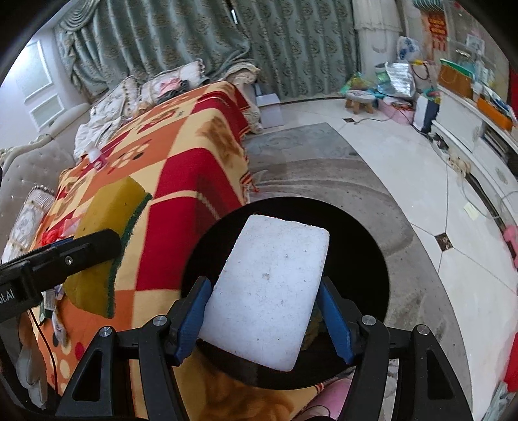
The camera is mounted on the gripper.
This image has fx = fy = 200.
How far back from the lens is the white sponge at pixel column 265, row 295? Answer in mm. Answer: 95 mm.
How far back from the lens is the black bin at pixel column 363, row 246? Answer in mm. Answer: 186 mm.
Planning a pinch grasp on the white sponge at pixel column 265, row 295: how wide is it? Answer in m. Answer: 0.052 m.
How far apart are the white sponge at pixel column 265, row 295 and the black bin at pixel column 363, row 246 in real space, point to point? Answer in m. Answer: 0.137 m.
